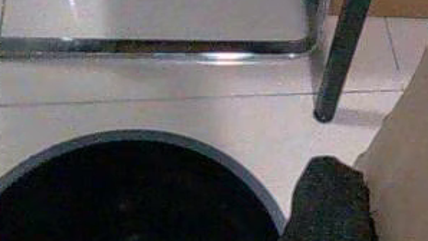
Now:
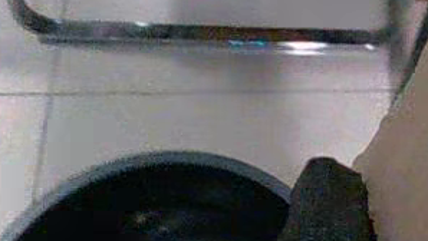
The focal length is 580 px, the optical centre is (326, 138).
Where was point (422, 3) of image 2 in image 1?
[334, 17]
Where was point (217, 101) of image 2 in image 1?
[154, 108]
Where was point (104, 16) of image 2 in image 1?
[39, 32]
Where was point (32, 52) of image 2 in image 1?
out of view
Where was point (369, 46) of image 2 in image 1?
[292, 55]
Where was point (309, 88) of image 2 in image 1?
[239, 93]
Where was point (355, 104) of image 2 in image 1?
[282, 106]
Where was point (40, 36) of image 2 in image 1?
out of view
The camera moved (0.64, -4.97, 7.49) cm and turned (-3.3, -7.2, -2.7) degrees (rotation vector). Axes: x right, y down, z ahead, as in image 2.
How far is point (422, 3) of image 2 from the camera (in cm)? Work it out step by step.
Same point in image 1: (334, 17)
Lens distortion: small
With the camera's turn undone = (334, 17) rotated by (3.3, 7.2, 2.7) degrees = (415, -18)
Parallax in y = -18 - 3 = -21 px
Pixels from centre = -18 - 138 = -156 px
Depth = (focal length × move down - pixels from centre × move ahead) / parallax = (580 × (-4.97) - (-156) × 7.49) / (-21) = (-2882.6 - (-1168.44)) / (-21) = -1714.16 / (-21) = 81.6 cm
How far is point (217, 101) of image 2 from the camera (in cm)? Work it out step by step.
Same point in image 1: (154, 108)
Lens distortion: small
With the camera's turn undone = (154, 108) rotated by (3.3, 7.2, 2.7) degrees = (233, 69)
Parallax in y = 69 - 101 = -32 px
Pixels from centre = 69 - 138 = -69 px
Depth = (focal length × move down - pixels from centre × move ahead) / parallax = (580 × (-4.97) - (-69) × 7.49) / (-32) = (-2882.6 - (-516.81)) / (-32) = -2365.79 / (-32) = 73.9 cm
